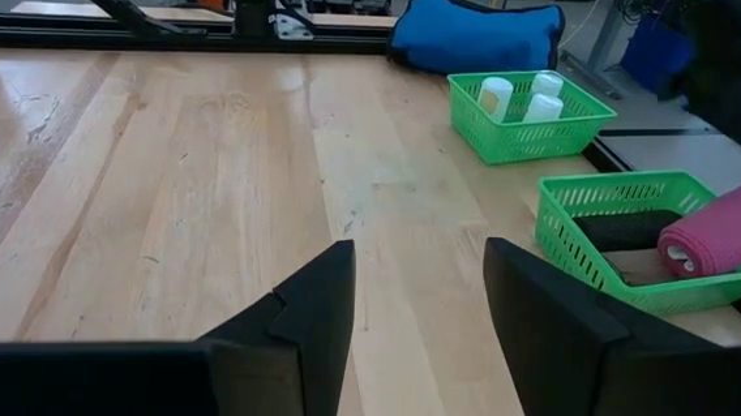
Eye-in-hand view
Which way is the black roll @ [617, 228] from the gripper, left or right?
Right.
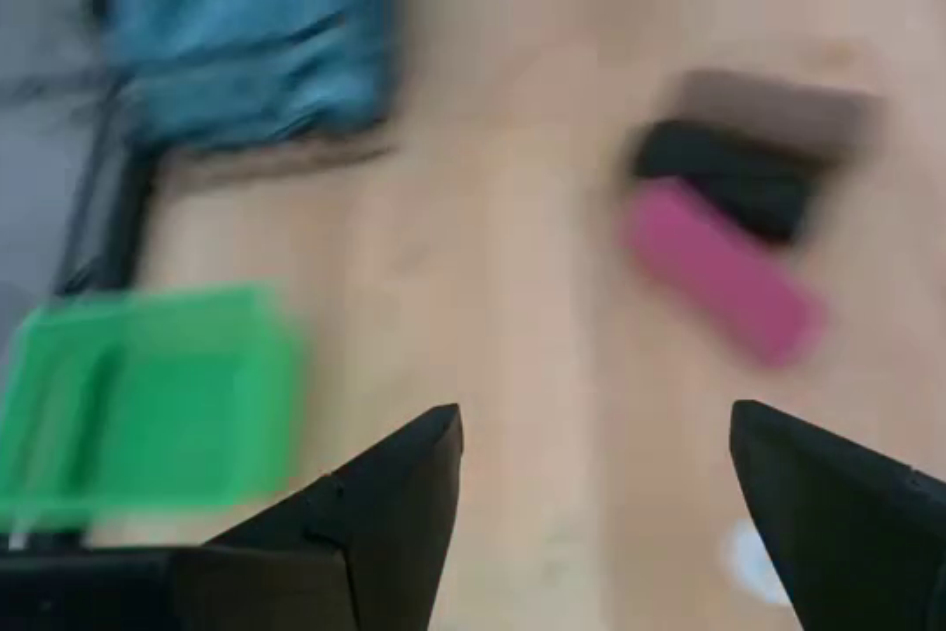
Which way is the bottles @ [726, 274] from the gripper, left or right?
Right.
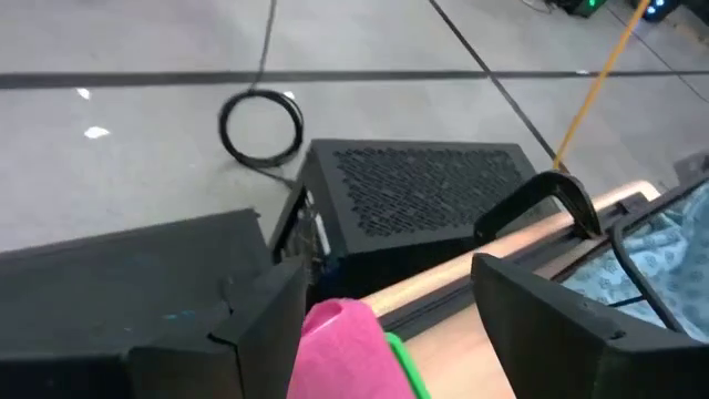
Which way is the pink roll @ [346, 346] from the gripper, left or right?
Left.
